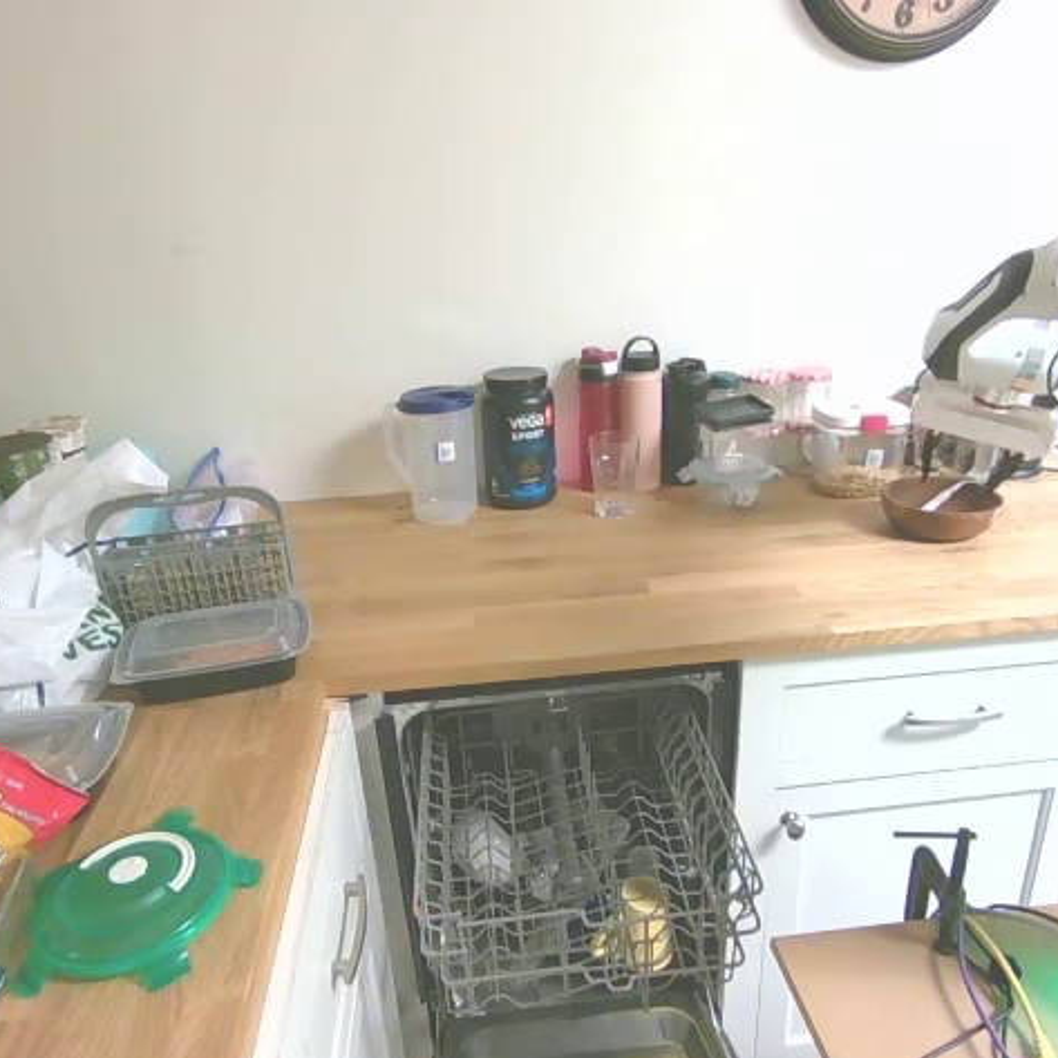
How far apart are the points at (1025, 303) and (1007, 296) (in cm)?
2.0
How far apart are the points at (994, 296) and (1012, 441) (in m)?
0.359
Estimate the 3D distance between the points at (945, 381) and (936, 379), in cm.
1.3
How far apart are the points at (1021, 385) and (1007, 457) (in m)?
0.212
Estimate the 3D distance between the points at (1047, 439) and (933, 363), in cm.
25.6
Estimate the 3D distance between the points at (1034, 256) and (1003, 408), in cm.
34.2
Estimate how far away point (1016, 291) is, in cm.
95.1
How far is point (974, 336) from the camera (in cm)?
105.1
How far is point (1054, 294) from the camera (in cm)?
91.7
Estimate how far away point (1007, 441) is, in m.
1.269
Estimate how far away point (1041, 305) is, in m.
0.938
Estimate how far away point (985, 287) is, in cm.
100.9
